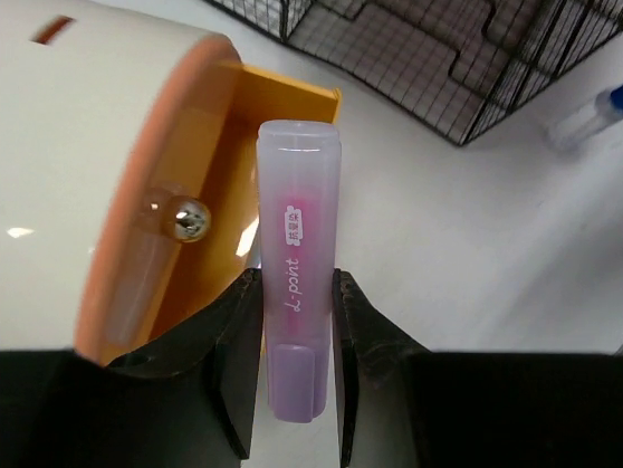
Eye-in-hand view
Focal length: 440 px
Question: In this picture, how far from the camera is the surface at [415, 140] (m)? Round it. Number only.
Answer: 0.45

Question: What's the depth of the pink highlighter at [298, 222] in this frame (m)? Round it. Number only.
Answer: 0.13

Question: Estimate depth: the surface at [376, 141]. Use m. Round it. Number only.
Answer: 0.45

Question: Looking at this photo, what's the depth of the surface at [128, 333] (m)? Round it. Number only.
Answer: 0.20

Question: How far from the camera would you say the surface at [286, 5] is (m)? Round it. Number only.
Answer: 0.39

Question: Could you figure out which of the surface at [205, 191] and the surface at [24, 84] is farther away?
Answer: surface at [205, 191]

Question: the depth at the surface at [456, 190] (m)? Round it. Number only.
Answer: 0.45

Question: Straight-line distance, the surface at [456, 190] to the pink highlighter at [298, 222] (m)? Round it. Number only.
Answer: 0.35

